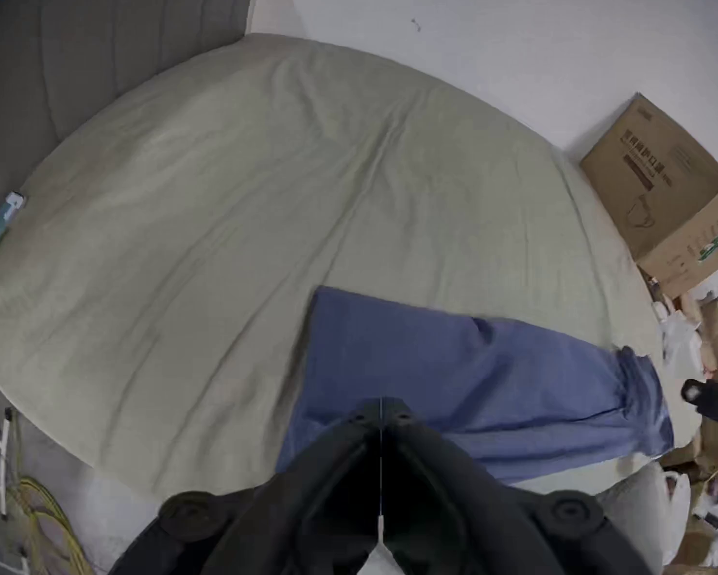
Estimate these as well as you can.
[request] How much distance separates the camera from point column 156, row 270?
[reply] 0.207 metres
[request] Camera distance of point column 295, row 110?
[reply] 0.393 metres
[request] In terms of distance from the camera, by what margin does point column 458, row 420 exceed point column 449, row 459?
[reply] 0.152 metres
[request] How far off is point column 350, row 431 from whoever took this picture?
[reply] 0.082 metres
[request] Depth to point column 242, row 327, please.
[reply] 0.207 metres
